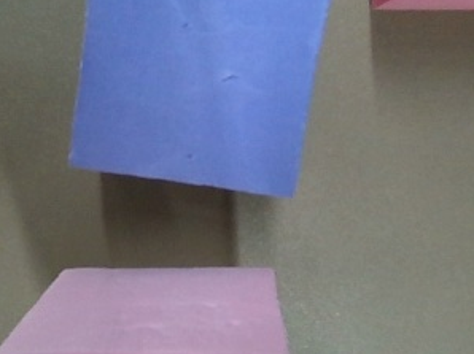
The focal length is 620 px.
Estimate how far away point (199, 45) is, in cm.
15.3
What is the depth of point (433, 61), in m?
0.21
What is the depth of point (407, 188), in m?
0.22
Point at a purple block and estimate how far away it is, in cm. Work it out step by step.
Location: (204, 30)
Edge pixels: (84, 43), (311, 82)
Size in the image = sqrt((311 - 84)**2 + (82 - 43)**2) = 230 px
Actual size ~ 5.7 cm
Distance from the camera = focal length * actual size / size in the image = 620 * 5.7 / 230 = 15.4 cm
